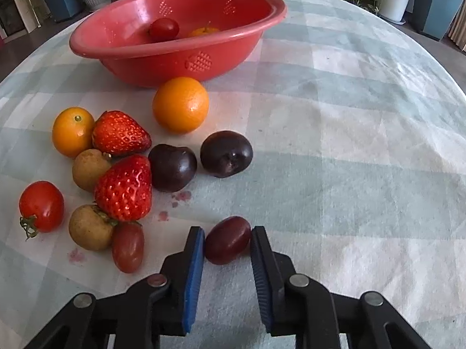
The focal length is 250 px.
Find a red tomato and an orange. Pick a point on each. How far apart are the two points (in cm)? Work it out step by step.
Red tomato: pixel (165, 29), depth ≈ 23.6 cm
Orange: pixel (180, 104), depth ≈ 15.0 cm
Gap in the image plane ≈ 12.0 cm
Depth gap = 23.6 - 15.0 = 8.6 cm
Total distance = sqrt(gap in the image plane^2 + depth gap^2) = sqrt(12.0^2 + 8.6^2) = 14.8 cm
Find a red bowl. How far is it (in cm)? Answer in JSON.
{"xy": [113, 36], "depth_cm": 21.9}
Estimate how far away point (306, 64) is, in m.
0.216
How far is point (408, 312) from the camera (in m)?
0.095
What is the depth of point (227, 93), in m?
0.192
